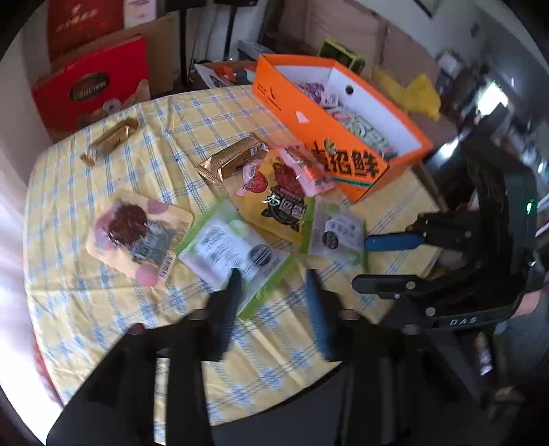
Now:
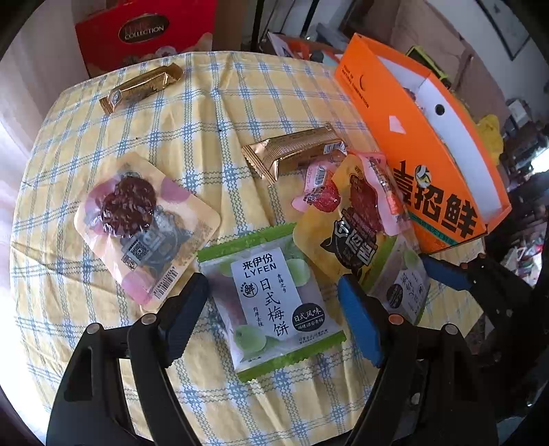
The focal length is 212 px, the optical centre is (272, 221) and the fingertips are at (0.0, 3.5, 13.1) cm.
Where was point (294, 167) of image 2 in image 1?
[234, 170]
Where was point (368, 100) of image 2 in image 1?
[280, 105]
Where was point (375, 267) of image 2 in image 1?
[307, 222]
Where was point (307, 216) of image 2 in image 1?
[247, 199]
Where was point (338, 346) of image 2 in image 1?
[301, 281]
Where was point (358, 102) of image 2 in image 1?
[274, 109]
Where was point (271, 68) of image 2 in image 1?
[202, 102]
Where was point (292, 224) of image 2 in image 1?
[239, 206]
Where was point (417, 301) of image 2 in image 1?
[353, 236]
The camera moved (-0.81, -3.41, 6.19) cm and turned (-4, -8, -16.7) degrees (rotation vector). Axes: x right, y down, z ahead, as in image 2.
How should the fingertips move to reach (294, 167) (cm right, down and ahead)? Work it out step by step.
In image 1: (234, 170)
Lens distortion: too large to triangulate
Depth ≈ 14.9 cm
Right of the camera = (x - centre x) × depth / focal length = (294 - 272) × 14.9 / 212 = 1.5 cm
Down from the camera = (y - centre y) × depth / focal length = (167 - 221) × 14.9 / 212 = -3.8 cm
Offset = (right, down, depth) - fingertips = (1.5, -3.8, 14.9) - (0.0, 3.5, 13.1) = (1.5, -7.3, 1.8) cm
Would closing now pinch that exact spot? no
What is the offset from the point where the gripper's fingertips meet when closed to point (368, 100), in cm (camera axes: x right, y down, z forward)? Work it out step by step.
In image 1: (280, 105)
Lens distortion: too large to triangulate
Depth ≈ 18.1 cm
Right of the camera ≈ 10.1 cm
Down from the camera ≈ -12.8 cm
Offset = (right, down, depth) - fingertips = (10.1, -12.8, 18.1) - (0.0, 3.5, 13.1) = (10.1, -16.3, 5.0) cm
Would closing now pinch that exact spot? no
